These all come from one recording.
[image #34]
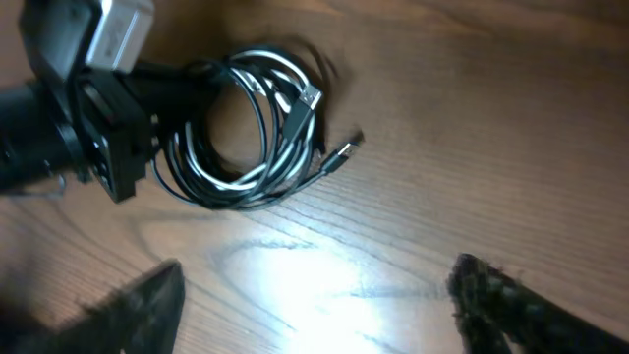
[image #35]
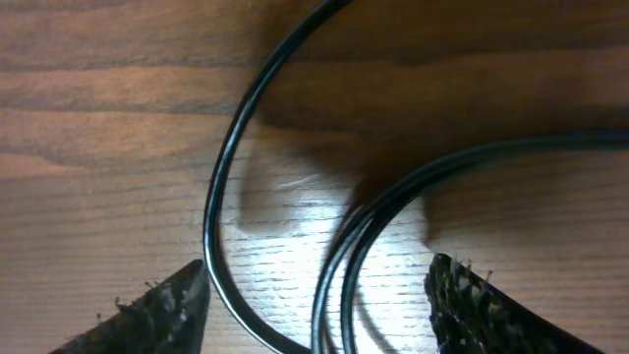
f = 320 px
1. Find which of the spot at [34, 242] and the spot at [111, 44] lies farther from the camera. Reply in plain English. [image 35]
The farther one is the spot at [34, 242].
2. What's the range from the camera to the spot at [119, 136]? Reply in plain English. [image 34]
Approximately 0.173 metres.
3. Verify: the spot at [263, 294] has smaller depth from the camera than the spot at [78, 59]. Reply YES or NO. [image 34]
NO.
